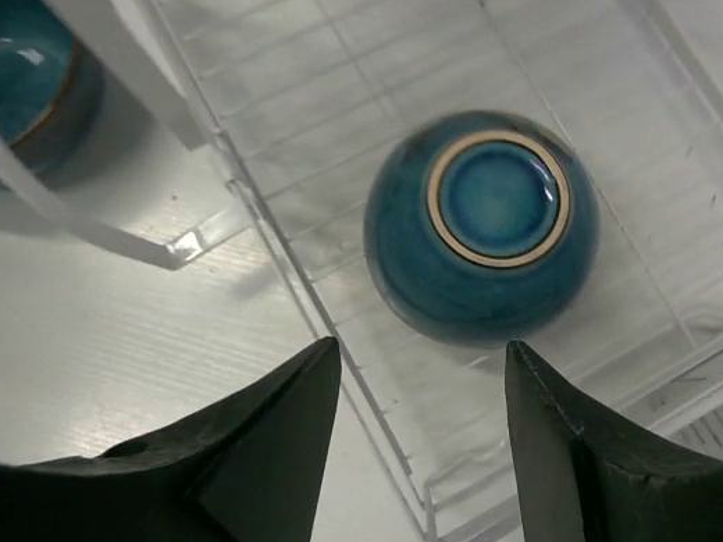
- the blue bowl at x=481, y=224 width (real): 0.103 meters
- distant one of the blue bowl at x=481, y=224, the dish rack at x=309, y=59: the dish rack
